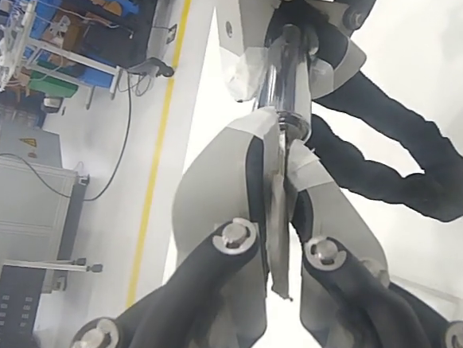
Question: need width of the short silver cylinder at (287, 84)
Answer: It measures about 1.7 cm.

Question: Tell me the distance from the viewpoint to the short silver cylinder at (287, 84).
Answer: 13.7 cm.

